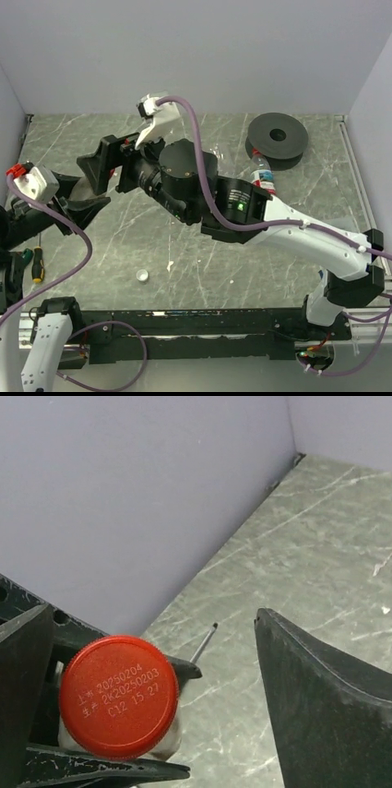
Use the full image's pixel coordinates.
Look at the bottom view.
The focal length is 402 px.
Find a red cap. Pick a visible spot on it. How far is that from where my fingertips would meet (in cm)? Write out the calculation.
Where the fingertips would meet: pixel (152, 615), depth: about 14.9 cm
Red cap: pixel (119, 696), depth: about 13.1 cm
Ahead = object depth - fingertip depth = 13.1 - 14.9 = -1.8 cm
Right of the fingertips: about -1.0 cm
Down from the fingertips: about 2.4 cm
Straight-line distance = sqrt(ahead^2 + right^2 + down^2) = sqrt((-1.8)^2 + (-1.0)^2 + 2.4^2) = 3.2 cm
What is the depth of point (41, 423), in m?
0.536
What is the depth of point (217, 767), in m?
0.560
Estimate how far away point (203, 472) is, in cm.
74.7
